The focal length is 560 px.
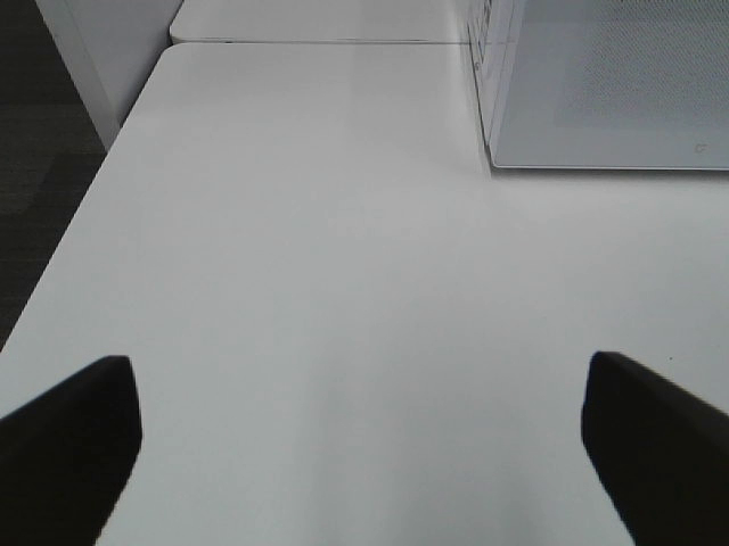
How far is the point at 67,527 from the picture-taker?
3.70 inches

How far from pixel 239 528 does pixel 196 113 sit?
43.1 centimetres

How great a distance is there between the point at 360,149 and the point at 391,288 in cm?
17.6

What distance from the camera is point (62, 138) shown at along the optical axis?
72.96 inches

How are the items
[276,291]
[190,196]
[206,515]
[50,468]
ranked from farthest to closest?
[190,196], [276,291], [206,515], [50,468]

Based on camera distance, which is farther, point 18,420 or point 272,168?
point 272,168

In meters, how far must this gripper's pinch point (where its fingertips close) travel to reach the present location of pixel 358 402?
0.267

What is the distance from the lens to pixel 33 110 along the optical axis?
1963 mm

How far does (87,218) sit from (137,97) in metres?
0.205

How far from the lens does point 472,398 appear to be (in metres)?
0.378

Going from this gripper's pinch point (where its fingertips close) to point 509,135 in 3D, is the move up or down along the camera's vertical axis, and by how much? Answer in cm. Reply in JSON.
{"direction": "up", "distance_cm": 12.7}

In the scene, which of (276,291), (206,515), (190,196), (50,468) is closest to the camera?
(50,468)

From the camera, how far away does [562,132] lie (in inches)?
18.59

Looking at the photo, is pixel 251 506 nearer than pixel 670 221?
Yes

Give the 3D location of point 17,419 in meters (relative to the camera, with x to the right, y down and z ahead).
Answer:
(-0.054, 0.027, 0.090)

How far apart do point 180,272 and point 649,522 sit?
413mm

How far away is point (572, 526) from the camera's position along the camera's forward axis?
324mm

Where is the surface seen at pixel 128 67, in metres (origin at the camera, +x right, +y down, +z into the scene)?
(-0.257, -0.198, 0.622)

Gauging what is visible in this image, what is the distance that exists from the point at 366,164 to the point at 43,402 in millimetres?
463

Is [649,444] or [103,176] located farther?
[103,176]

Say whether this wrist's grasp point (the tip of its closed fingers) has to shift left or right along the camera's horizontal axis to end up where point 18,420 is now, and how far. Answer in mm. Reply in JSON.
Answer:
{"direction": "left", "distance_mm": 54}

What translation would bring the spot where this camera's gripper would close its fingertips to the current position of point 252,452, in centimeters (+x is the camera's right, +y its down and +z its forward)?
(-7.0, 9.8, 23.7)

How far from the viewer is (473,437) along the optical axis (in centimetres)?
36.0

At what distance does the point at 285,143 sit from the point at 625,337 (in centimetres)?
35.5

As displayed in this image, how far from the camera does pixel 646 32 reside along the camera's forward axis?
1.336ft

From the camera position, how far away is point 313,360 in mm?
401

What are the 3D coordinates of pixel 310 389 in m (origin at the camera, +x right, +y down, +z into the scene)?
(-0.036, 0.097, 0.385)
